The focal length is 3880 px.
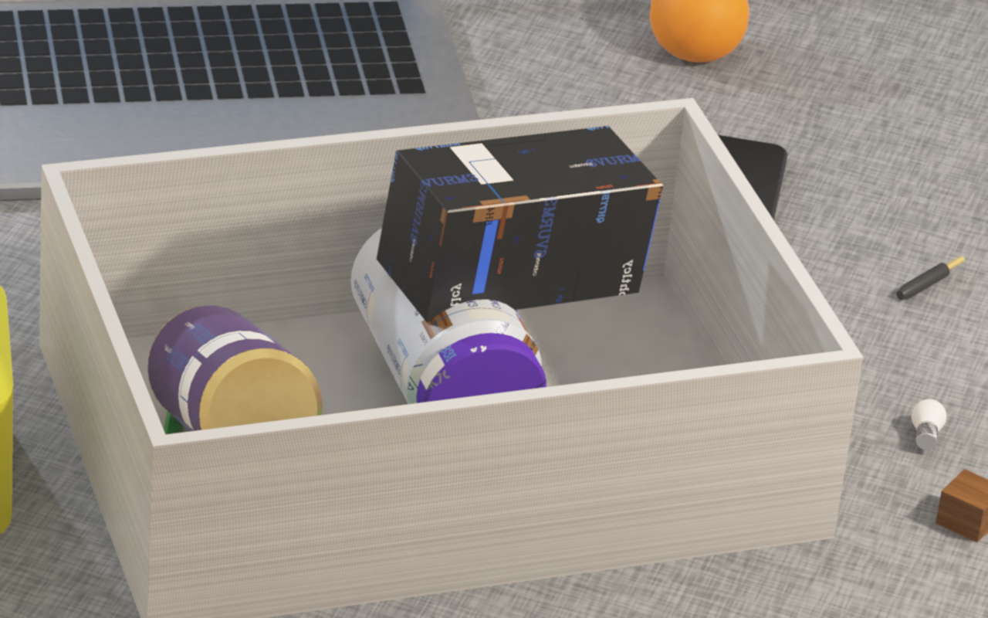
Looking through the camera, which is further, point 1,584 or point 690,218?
point 690,218

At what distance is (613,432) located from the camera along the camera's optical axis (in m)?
2.002

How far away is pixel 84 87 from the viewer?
2.387 m

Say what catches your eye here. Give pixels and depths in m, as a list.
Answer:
- box (519, 220): 2.071 m
- plug (927, 279): 2.293 m

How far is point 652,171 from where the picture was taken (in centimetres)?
223.7

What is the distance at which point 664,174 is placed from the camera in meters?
2.240

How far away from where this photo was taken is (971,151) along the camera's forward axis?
2.429 meters

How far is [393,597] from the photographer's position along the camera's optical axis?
2.020m

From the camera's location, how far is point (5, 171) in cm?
230.4

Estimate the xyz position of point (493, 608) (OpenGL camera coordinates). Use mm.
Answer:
(0, -156, -2021)

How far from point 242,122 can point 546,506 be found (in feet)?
1.479

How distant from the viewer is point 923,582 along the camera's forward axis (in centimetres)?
206.7

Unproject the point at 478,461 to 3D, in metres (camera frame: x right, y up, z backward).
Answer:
(-0.008, -0.078, -1.985)

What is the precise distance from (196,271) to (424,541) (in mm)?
259

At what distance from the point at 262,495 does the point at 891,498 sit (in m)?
0.377

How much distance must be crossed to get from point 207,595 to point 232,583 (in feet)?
0.047

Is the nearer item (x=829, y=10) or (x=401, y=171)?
(x=401, y=171)

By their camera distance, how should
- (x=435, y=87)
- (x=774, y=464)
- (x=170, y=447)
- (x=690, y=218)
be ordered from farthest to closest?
(x=435, y=87) > (x=690, y=218) > (x=774, y=464) > (x=170, y=447)
